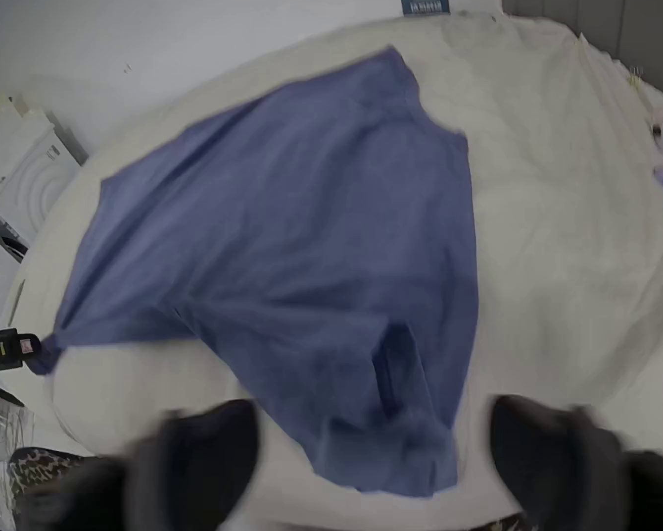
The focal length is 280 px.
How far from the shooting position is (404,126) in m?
0.278

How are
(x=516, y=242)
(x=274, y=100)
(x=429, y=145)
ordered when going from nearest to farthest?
(x=516, y=242) < (x=429, y=145) < (x=274, y=100)

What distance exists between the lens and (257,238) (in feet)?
0.824

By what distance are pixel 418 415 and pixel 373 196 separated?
177 mm

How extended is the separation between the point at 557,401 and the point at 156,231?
0.435 meters

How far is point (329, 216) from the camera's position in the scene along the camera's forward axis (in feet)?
0.789

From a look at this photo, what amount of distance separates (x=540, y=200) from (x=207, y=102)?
0.755 m

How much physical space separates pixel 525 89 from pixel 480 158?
171 mm

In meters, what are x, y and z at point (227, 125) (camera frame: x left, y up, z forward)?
(0.169, 0.216, 0.391)

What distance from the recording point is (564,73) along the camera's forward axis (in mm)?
251

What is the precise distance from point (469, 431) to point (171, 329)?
0.826ft

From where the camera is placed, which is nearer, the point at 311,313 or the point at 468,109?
the point at 311,313

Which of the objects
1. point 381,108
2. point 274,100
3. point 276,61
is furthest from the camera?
point 276,61

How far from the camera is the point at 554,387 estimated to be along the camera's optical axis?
4.72 inches

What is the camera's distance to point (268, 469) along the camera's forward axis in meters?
0.165

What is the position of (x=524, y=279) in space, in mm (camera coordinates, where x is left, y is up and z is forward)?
(-129, -9, 158)

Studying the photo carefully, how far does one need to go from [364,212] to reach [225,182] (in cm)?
18.7

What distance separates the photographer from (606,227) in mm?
148

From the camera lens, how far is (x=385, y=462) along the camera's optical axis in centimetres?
13.6

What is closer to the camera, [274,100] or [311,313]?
[311,313]

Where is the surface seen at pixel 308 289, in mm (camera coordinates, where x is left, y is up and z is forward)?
(17, -17, 206)

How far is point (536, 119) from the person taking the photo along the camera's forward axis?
227 millimetres

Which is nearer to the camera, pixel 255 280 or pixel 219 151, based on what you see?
pixel 255 280
